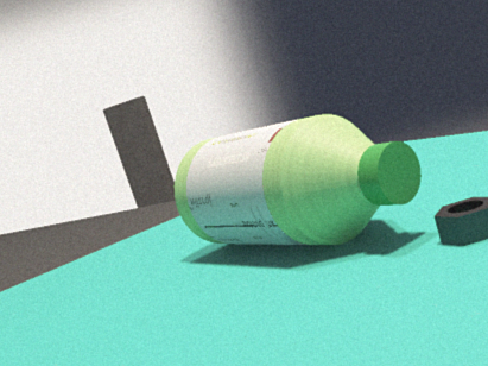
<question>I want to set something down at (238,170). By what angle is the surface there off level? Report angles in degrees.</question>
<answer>58°</answer>
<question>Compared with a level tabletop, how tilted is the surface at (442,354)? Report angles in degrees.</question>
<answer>0°</answer>
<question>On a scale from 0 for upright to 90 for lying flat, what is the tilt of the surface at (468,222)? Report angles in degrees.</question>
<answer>0°</answer>
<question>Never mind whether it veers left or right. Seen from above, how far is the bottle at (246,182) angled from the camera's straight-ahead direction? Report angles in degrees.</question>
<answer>34°</answer>
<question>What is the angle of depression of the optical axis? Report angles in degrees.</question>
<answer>8°</answer>
